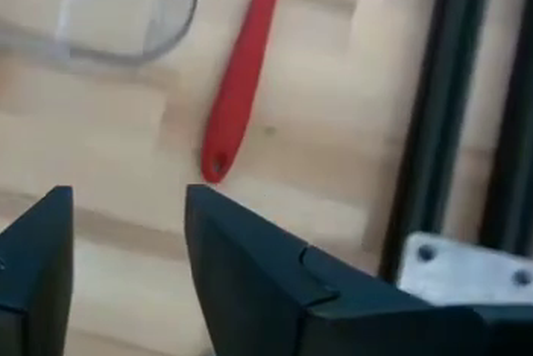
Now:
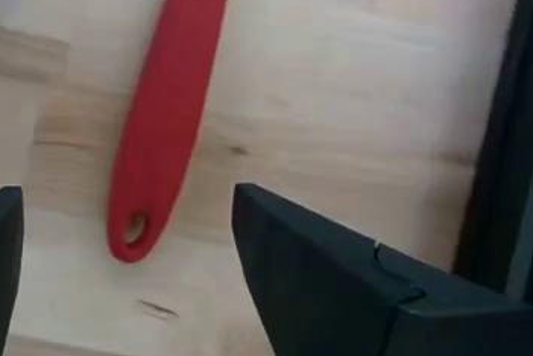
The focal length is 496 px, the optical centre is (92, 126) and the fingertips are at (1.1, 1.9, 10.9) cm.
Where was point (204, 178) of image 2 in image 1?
[252, 144]
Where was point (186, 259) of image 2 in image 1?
[242, 185]
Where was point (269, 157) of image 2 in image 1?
[288, 134]
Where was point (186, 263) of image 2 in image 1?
[242, 188]
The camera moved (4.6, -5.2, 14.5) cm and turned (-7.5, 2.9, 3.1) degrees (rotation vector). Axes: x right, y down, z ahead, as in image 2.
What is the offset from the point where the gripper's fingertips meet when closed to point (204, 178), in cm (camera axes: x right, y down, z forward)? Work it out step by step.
In image 1: (252, 144)
Lens distortion: small
Corrected for the turn = (252, 144) rotated by (7.5, -2.9, -3.1) degrees = (224, 71)
Disparity in y = 71 − 178 = -107 px
Pixels from centre = 71 − 126 = -55 px
Depth = (focal length × move down − pixels from centre × move ahead) / disparity = (496 × (-5.2) − (-55) × 14.5) / (-107) = (-2579.2 − (-797.5)) / (-107) = -1781.7 / (-107) = 16.7 cm
Right of the camera = (x − centre x) × depth / focal length = (204 − 92) × 16.7 / 496 = 3.8 cm
Down from the camera = (y − centre y) × depth / focal length = (178 − 126) × 16.7 / 496 = 1.8 cm
From the fingertips = (right, down, depth) − fingertips = (3.8, 1.8, 16.7) − (1.1, 1.9, 10.9) = (2.7, -0.1, 5.8) cm
Between the fingers? no
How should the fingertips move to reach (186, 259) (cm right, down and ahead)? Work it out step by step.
In image 1: (242, 185)
Lens distortion: small
Corrected for the turn = (242, 185) rotated by (7.5, -2.9, -3.1) degrees = (215, 112)
Disparity in y = 112 − 259 = -147 px
Pixels from centre = 112 − 126 = -14 px
Depth = (focal length × move down − pixels from centre × move ahead) / disparity = (496 × (-5.2) − (-14) × 14.5) / (-147) = (-2579.2 − (-203)) / (-147) = -2376.2 / (-147) = 16.2 cm
Right of the camera = (x − centre x) × depth / focal length = (186 − 92) × 16.2 / 496 = 3.1 cm
Down from the camera = (y − centre y) × depth / focal length = (259 − 126) × 16.2 / 496 = 4.3 cm
From the fingertips = (right, down, depth) − fingertips = (3.1, 4.3, 16.2) − (1.1, 1.9, 10.9) = (2.0, 2.4, 5.3) cm
Between the fingers? no
